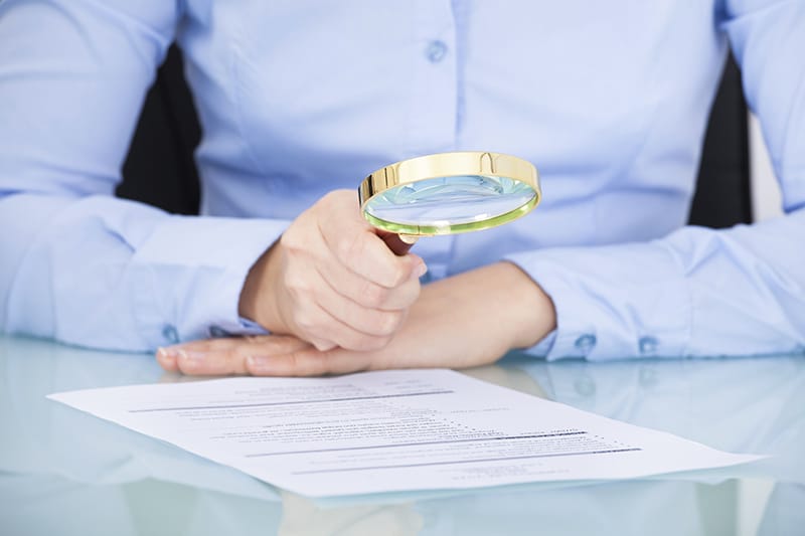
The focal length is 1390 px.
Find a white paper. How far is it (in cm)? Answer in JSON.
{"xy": [391, 429], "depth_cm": 66.5}
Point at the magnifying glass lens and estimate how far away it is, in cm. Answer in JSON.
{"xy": [449, 194], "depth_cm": 63.2}
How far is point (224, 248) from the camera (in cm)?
85.4
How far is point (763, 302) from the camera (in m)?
0.87
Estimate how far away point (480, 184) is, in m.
0.63
